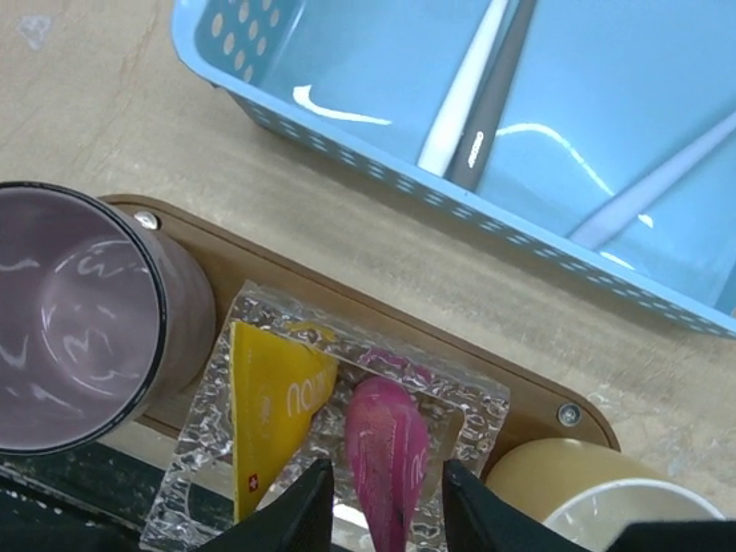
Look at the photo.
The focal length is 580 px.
The gap between the jaw tips and the basket @ [734, 260] is about 10.1 in.
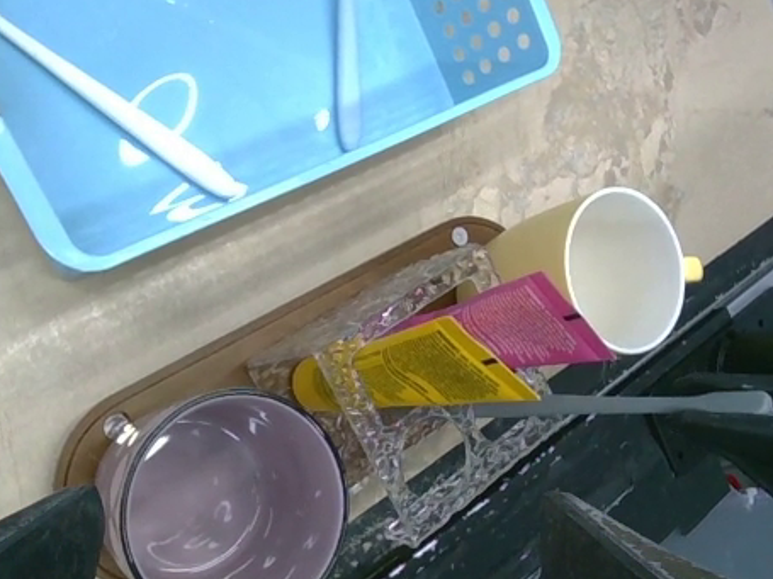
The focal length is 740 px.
The gap between the jaw tips and the tray @ [208, 371] is about 8.7 in.
